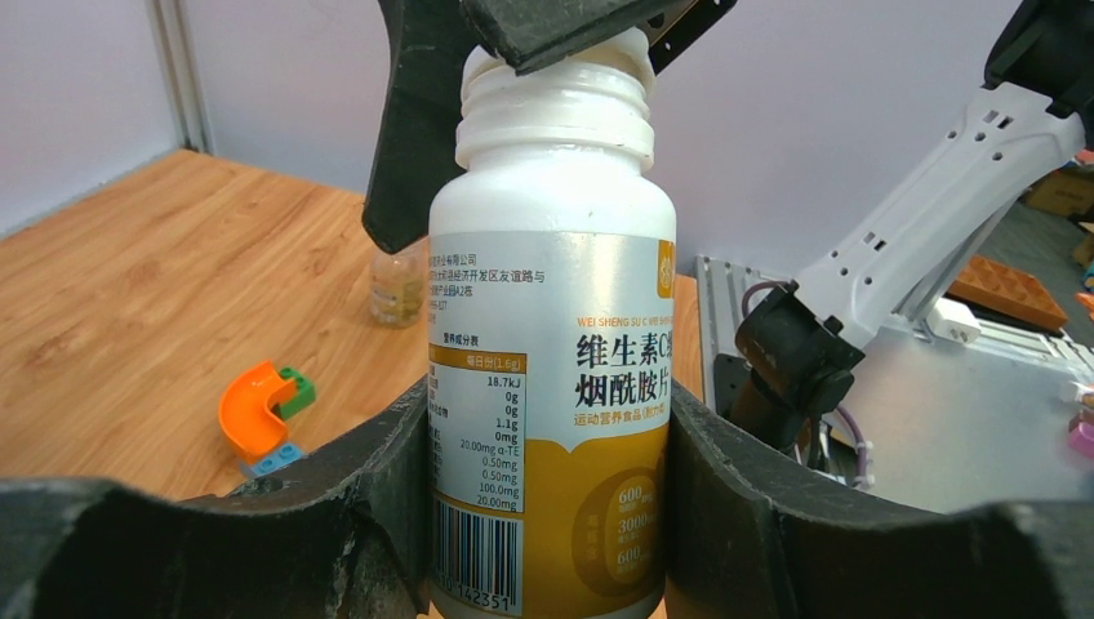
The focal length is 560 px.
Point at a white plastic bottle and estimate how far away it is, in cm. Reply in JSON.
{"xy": [552, 225], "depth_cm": 9.1}
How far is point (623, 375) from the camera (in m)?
0.10
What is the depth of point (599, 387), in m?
0.09
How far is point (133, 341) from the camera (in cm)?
47.4
